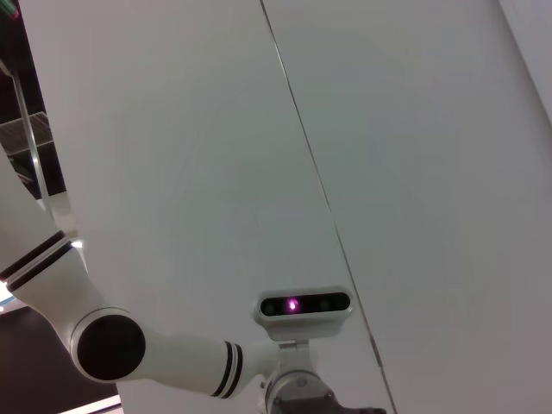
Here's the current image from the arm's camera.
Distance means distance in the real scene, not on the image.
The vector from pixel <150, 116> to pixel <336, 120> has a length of 0.298 m.
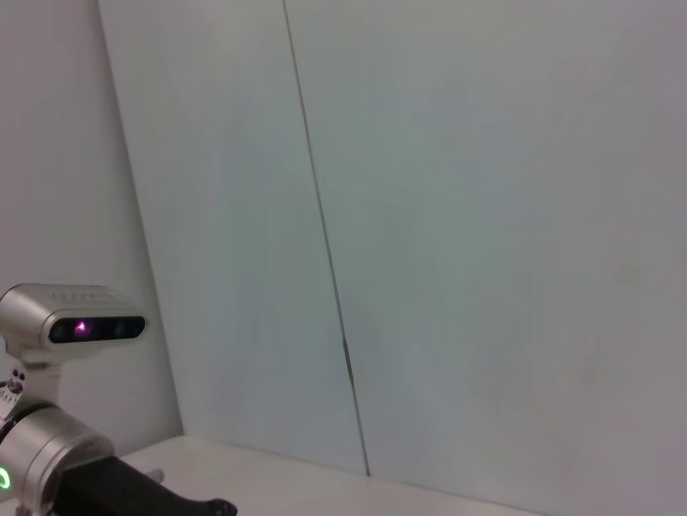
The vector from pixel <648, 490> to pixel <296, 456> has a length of 0.429 m.
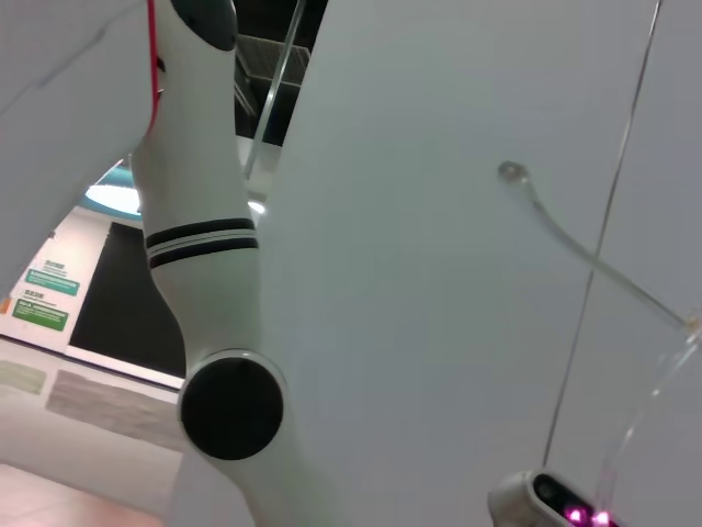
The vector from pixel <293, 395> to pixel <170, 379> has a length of 5.150 m.
